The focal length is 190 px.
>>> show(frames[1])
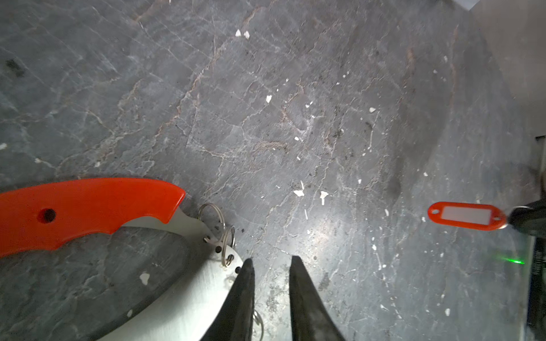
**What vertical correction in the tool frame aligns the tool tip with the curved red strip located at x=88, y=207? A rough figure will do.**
1 inch up

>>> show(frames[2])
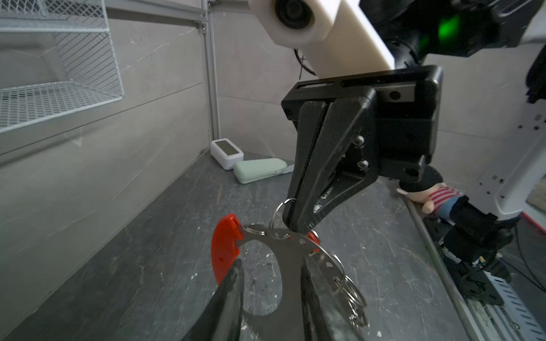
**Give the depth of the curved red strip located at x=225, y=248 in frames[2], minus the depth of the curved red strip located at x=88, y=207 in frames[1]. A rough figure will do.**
2 inches

